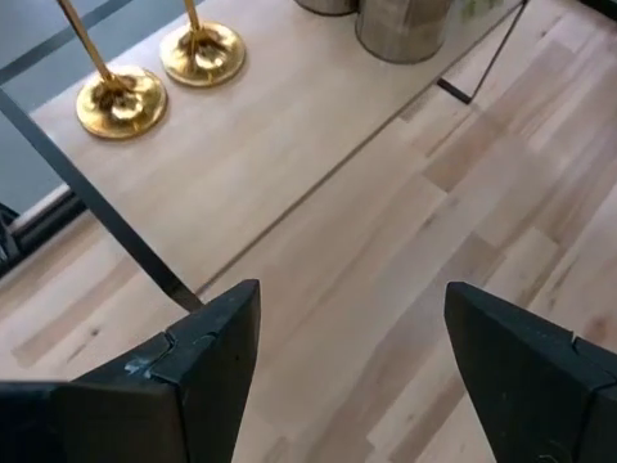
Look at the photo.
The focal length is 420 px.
* **depth reading for the point at (585, 183):** 0.461 m
* **the point at (188, 380) → the point at (203, 154) length:** 0.259 m
* **greater camera distance (the point at (86, 163), the point at (354, 275)):** the point at (354, 275)
* **the point at (188, 380) depth:** 0.062 m
* **more distant: the point at (40, 50) or the point at (145, 75):** the point at (40, 50)
* **the point at (203, 154) distance from lens:** 0.302 m
